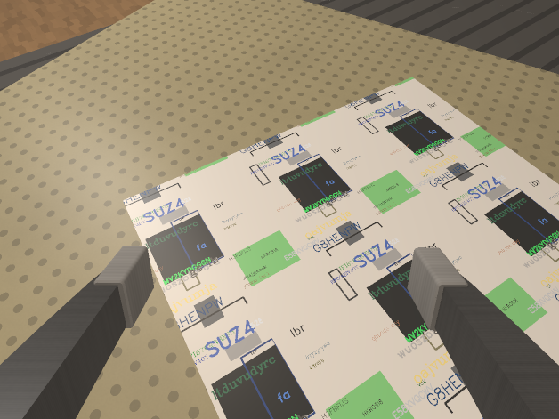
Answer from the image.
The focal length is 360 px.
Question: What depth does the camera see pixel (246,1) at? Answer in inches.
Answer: ~12.8 in

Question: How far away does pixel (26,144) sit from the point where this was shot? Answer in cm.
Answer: ~22.3 cm

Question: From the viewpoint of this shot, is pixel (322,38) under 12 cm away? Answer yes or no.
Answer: no

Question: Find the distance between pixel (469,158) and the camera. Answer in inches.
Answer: ~8.4 in

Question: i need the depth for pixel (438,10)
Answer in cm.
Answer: ~31.5 cm

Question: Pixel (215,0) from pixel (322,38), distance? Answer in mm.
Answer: ~112 mm

